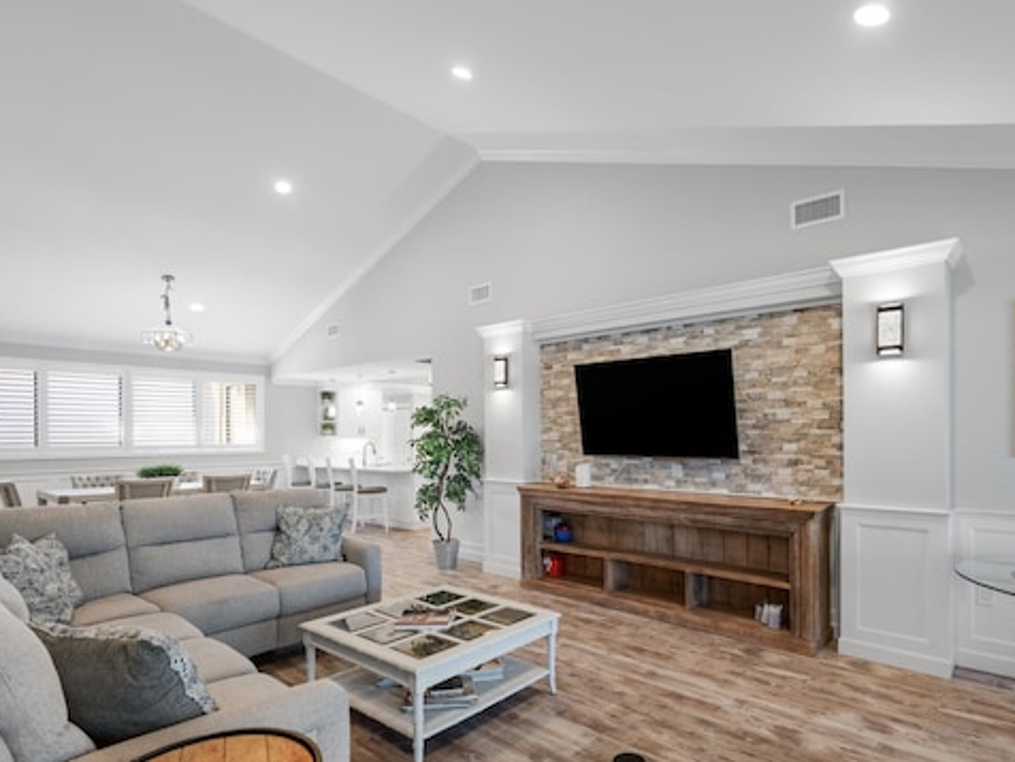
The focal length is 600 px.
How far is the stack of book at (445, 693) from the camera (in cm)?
283.2
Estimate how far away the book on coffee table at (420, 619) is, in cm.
300.4
